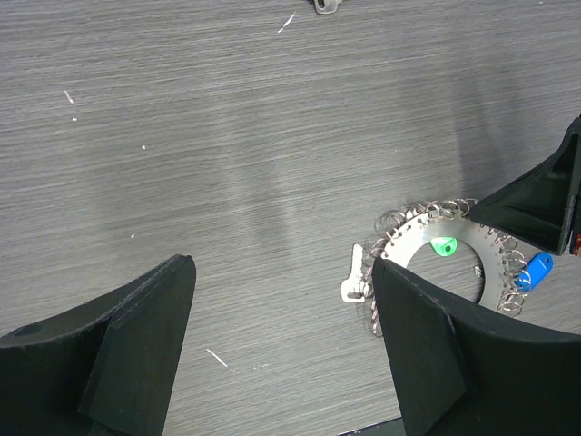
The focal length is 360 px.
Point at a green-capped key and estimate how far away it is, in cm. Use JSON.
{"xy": [445, 245], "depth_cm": 33.3}
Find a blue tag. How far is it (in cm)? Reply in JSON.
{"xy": [539, 267], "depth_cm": 34.8}
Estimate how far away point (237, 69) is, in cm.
29.6
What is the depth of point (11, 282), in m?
0.273
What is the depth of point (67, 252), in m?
0.279
